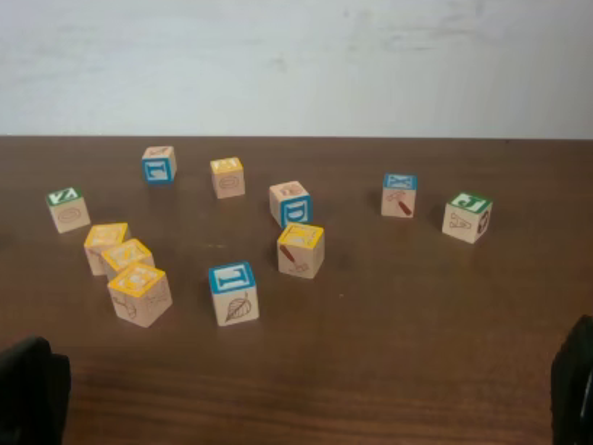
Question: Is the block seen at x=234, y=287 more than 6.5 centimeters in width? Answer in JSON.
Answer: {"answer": false}

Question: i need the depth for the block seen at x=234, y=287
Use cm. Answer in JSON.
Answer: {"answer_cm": 32.6}

